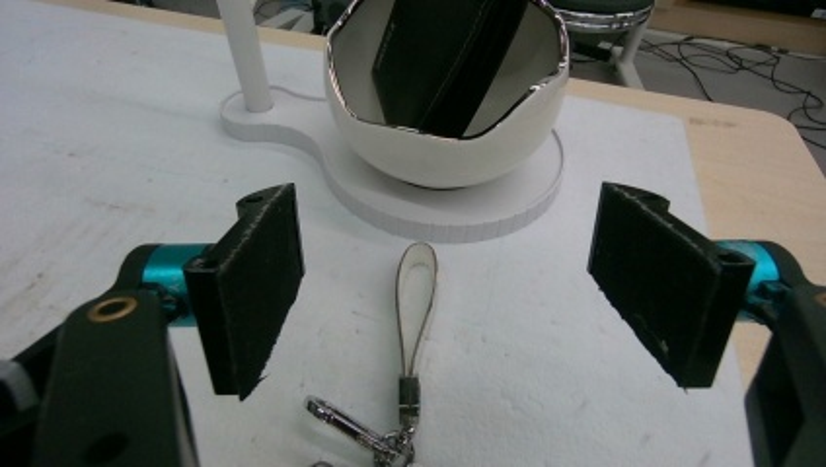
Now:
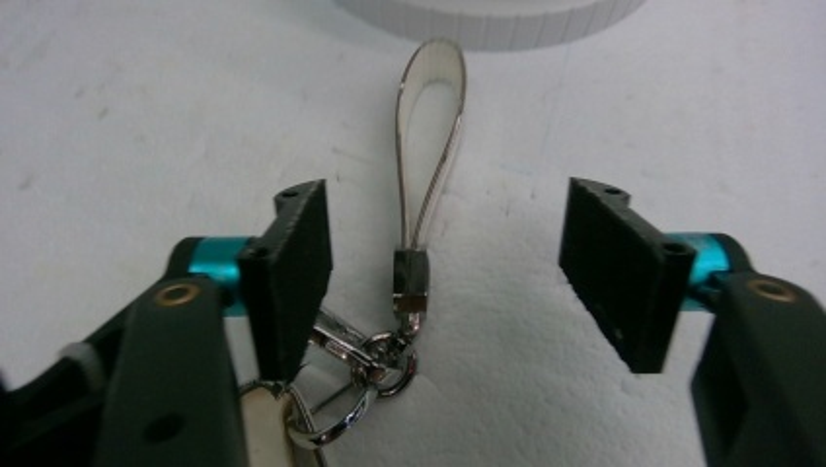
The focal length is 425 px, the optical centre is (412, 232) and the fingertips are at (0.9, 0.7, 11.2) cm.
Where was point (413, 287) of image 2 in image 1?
[410, 400]
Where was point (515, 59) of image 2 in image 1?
[468, 248]
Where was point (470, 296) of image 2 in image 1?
[446, 408]
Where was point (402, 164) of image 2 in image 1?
[400, 318]
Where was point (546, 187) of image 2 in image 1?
[492, 333]
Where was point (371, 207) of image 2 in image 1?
[380, 350]
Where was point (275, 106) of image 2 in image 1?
[314, 283]
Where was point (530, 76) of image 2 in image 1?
[478, 260]
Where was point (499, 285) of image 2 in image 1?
[464, 400]
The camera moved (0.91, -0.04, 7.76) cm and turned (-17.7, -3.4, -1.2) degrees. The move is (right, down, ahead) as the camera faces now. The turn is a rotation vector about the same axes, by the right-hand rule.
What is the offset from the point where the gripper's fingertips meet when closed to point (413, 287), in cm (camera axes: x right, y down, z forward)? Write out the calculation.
Match in image 1: (410, 400)
Lens distortion: small
Without the rotation = (410, 400) rotated by (17.7, 3.4, 1.2) degrees = (433, 261)
Disparity in y = 261 - 287 = -26 px
Pixels from centre = 261 - 232 = 29 px
Depth = (focal length * move down - pixels from centre * move ahead) / disparity = (425 * (-0.04) - 29 * 7.76) / (-26) = (-17 - 225.04) / (-26) = -242.04 / (-26) = 9.3 cm
Right of the camera = (x - centre x) * depth / focal length = (413 - 412) * 9.3 / 425 = 0.0 cm
Down from the camera = (y - centre y) * depth / focal length = (287 - 232) * 9.3 / 425 = 1.2 cm
Offset = (right, down, depth) - fingertips = (0.0, 1.2, 9.3) - (0.9, 0.7, 11.2) = (-0.9, 0.5, -1.9) cm
Between the fingers? yes
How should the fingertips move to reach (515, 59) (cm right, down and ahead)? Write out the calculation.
Match in image 1: (468, 248)
Lens distortion: small
Without the rotation = (468, 248) rotated by (17.7, 3.4, 1.2) degrees = (498, 115)
Disparity in y = 115 - 59 = 56 px
Pixels from centre = 115 - 232 = -117 px
Depth = (focal length * move down - pixels from centre * move ahead) / disparity = (425 * (-0.04) - (-117) * 7.76) / 56 = (-17 - (-907.92)) / 56 = 890.92 / 56 = 15.9 cm
Right of the camera = (x - centre x) * depth / focal length = (515 - 412) * 15.9 / 425 = 3.9 cm
Down from the camera = (y - centre y) * depth / focal length = (59 - 232) * 15.9 / 425 = -6.5 cm
Offset = (right, down, depth) - fingertips = (3.9, -6.5, 15.9) - (0.9, 0.7, 11.2) = (3.0, -7.2, 4.7) cm
Between the fingers? no
